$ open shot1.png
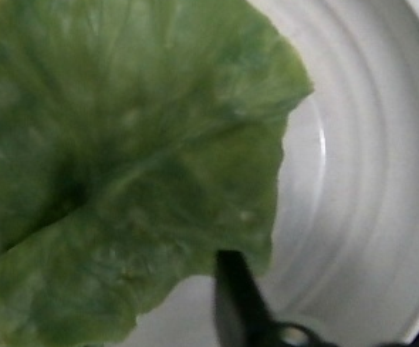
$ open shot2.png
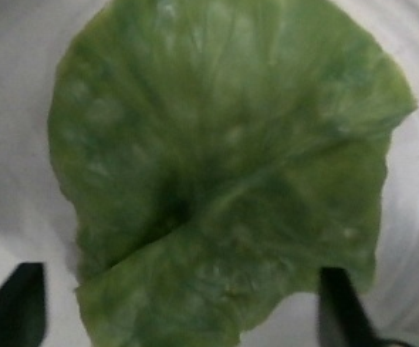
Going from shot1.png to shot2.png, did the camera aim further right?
No.
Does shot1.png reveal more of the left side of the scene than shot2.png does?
No.
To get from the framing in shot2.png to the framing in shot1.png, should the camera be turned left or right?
Right.
